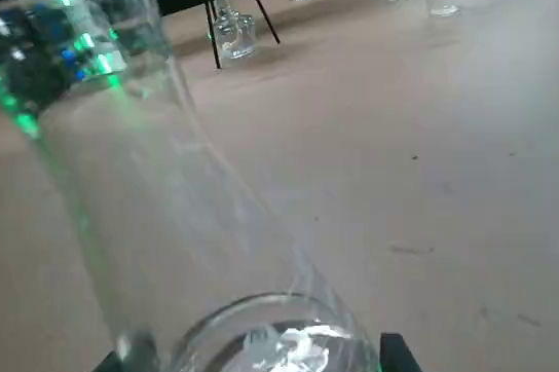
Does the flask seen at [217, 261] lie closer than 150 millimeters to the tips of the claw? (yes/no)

Yes

